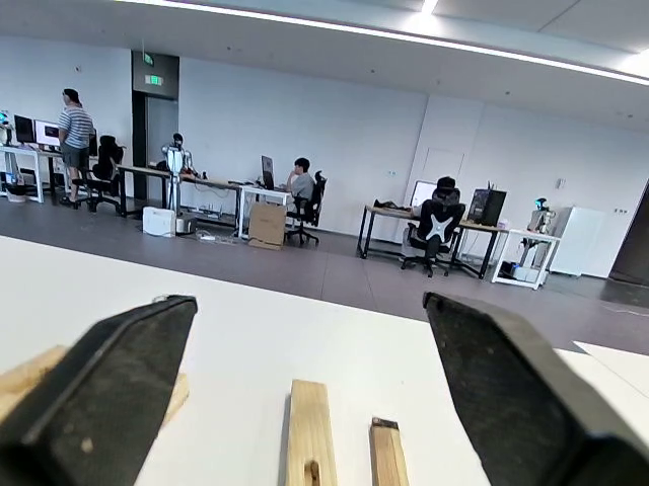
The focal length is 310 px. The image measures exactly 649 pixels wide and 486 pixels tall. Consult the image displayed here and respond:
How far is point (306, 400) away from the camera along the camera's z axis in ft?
0.875

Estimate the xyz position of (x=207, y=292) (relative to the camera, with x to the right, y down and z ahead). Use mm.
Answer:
(-177, 34, 490)

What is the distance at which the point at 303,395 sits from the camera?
10.76 inches

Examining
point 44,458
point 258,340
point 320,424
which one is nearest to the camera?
point 44,458

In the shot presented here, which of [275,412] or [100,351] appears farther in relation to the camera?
[275,412]

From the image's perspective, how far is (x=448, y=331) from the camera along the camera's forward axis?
85 millimetres

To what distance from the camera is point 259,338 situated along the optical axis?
388 millimetres

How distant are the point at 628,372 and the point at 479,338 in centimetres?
60.4

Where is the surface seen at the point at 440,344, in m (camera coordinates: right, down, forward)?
(0.036, 0.022, 0.091)

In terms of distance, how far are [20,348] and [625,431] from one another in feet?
1.438

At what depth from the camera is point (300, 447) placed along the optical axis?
0.222 metres

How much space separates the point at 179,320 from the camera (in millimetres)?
88

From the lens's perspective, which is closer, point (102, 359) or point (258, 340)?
point (102, 359)

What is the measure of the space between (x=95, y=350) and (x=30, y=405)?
1.3 cm

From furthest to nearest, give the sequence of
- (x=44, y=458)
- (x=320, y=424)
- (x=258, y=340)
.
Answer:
1. (x=258, y=340)
2. (x=320, y=424)
3. (x=44, y=458)

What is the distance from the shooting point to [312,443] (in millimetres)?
226

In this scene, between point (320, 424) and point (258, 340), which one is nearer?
point (320, 424)

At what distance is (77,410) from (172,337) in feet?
0.109

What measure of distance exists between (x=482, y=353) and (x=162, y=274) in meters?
0.550

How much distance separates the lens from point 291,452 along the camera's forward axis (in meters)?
0.218

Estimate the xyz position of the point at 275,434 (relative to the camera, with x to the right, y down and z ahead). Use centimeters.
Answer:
(-3.6, 13.6, 25.5)

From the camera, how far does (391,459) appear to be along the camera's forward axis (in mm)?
234

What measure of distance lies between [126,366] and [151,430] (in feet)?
0.073
